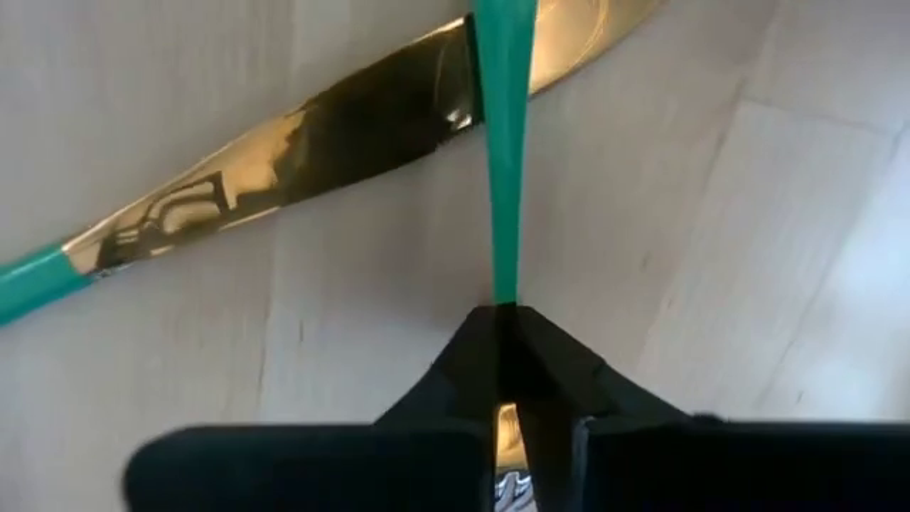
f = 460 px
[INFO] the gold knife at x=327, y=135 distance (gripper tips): 5.8 centimeters.
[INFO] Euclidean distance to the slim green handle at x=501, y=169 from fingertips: 3.9 centimeters.
